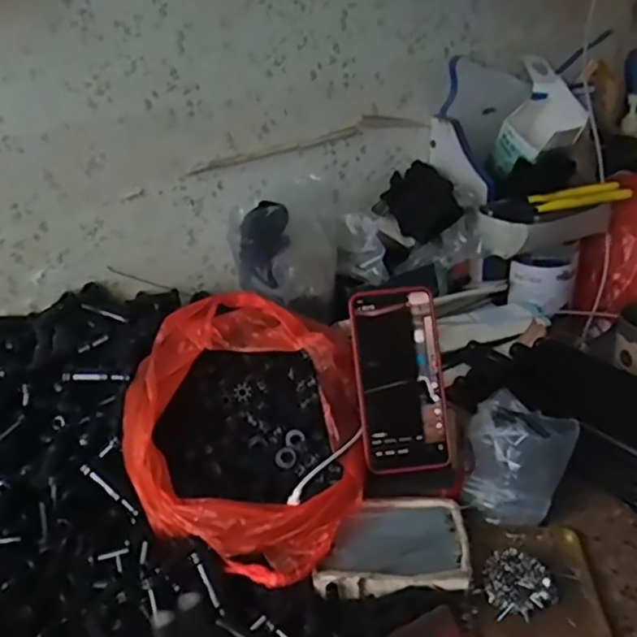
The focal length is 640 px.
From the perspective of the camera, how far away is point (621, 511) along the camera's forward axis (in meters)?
0.59

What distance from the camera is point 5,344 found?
2.346 feet

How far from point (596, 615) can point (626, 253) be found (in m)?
0.56

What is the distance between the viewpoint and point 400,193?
90.0cm

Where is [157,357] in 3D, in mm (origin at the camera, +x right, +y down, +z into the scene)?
(-157, 38, 623)

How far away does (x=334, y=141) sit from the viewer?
0.89 metres

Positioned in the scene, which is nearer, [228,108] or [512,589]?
[512,589]

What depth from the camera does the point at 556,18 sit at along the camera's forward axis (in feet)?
3.15

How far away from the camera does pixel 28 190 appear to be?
72.3 centimetres

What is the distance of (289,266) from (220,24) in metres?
0.29

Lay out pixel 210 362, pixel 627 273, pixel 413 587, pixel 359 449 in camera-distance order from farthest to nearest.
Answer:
pixel 627 273 > pixel 210 362 > pixel 359 449 > pixel 413 587

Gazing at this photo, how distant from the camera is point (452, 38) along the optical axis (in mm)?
924

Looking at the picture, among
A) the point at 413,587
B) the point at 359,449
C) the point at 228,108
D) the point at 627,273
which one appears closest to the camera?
the point at 413,587

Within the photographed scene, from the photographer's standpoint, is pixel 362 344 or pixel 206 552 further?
pixel 362 344

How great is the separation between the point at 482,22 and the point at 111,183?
22.36 inches

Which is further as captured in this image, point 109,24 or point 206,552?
point 109,24

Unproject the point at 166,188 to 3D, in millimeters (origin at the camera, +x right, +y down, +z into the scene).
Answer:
(-190, -163, 801)

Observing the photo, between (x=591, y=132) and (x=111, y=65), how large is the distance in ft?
2.14

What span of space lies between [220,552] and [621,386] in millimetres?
433

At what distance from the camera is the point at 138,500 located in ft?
1.83

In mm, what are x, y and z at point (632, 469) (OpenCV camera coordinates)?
(296, 142, 602)

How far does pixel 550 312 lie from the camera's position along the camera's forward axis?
906 millimetres

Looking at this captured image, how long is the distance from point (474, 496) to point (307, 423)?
168mm
